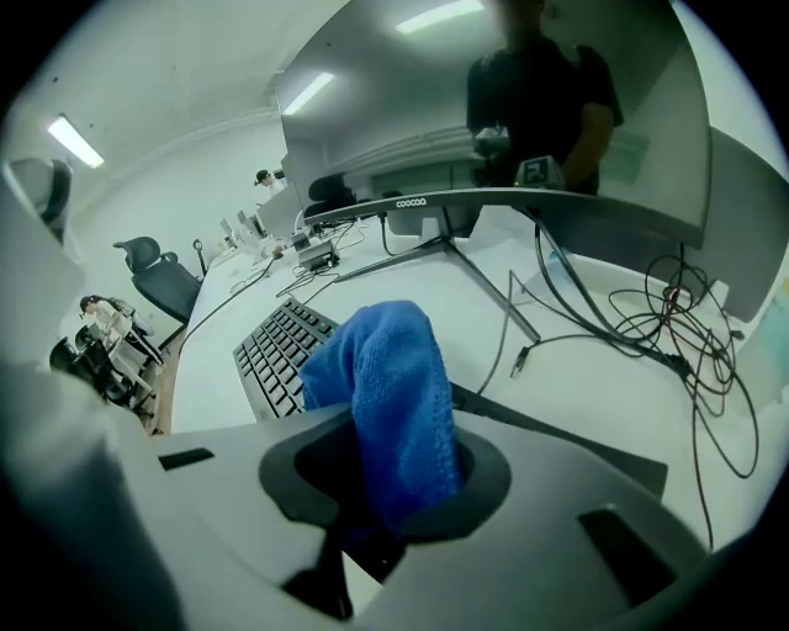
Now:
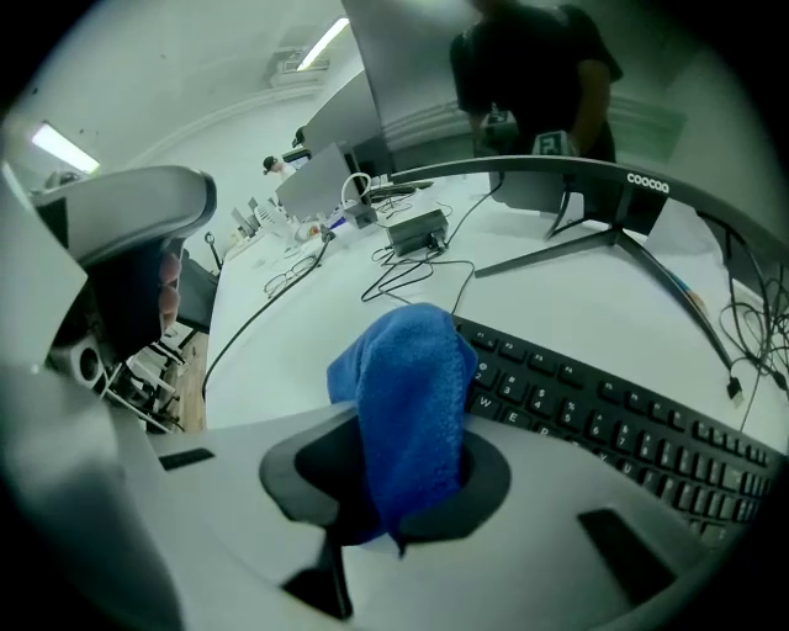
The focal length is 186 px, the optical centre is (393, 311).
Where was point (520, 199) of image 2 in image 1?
[401, 228]
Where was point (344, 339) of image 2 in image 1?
[257, 316]
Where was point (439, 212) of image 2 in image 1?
[328, 242]
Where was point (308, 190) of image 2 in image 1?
[278, 215]
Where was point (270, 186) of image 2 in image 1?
[259, 200]
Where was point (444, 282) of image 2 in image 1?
[314, 286]
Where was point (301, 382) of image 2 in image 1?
[230, 337]
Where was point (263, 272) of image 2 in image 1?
[233, 280]
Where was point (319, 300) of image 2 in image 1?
[257, 297]
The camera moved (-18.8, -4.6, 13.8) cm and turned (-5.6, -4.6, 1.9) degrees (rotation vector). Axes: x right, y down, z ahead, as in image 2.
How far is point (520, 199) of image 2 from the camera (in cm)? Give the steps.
In image 1: (401, 228)
Lens distortion: too large to triangulate
Estimated depth ≈ 26.3 cm
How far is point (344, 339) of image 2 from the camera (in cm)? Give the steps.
In image 1: (257, 316)
Lens distortion: too large to triangulate
Estimated depth ≈ 20.6 cm
